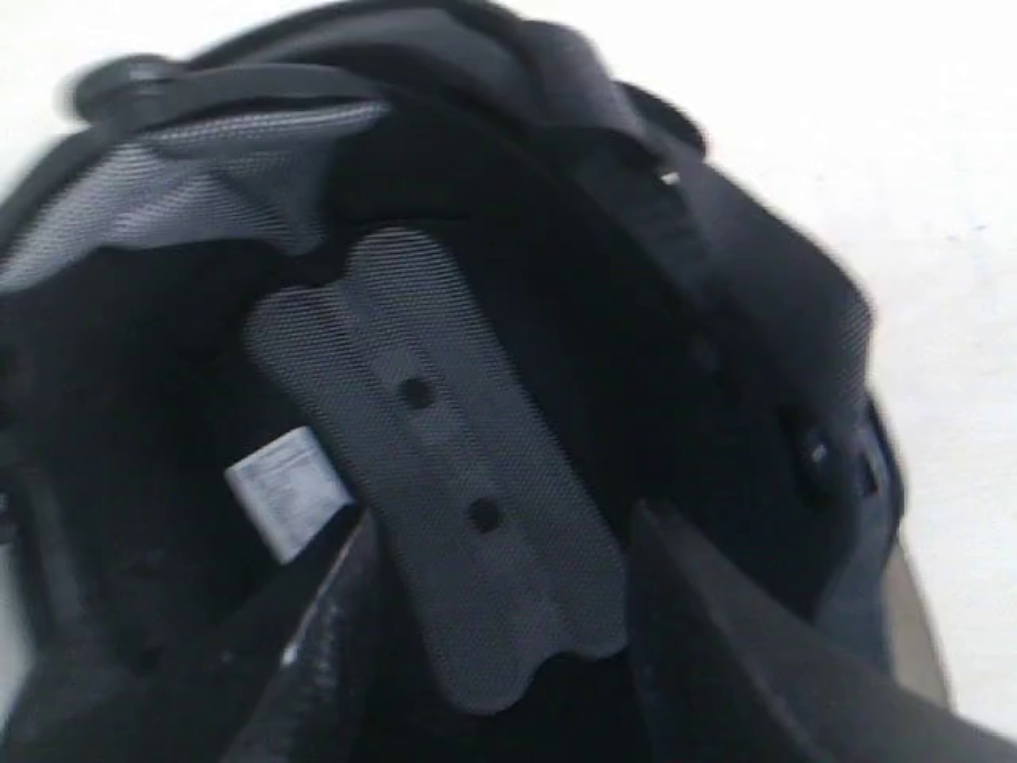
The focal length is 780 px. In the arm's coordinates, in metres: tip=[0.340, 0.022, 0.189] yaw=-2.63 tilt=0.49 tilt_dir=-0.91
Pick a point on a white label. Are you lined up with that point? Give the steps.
White label: pixel (297, 485)
Going straight down, the gripper lands at: (533, 494)
Error right in the picture ~ -0.083 m
Error up in the picture ~ 0.004 m
Picture right, in the arm's axes = (cos(yaw), sin(yaw)) = (cos(-2.63), sin(-2.63)) = (-0.872, -0.490)
Picture up, in the arm's axes = (-sin(yaw), cos(yaw)) = (0.490, -0.872)
Move = error right * picture right + error up * picture up = -0.083 * (-0.872, -0.490) + 0.004 * (0.490, -0.872) = (0.074, 0.037) m
Target = tip + move = (0.340, 0.022) + (0.074, 0.037) = (0.414, 0.059) m
Length of the move = sqrt(0.074**2 + 0.037**2) = 0.083 m
Lined up (within 0.02 m)? 0.083 >= 0.02, so no
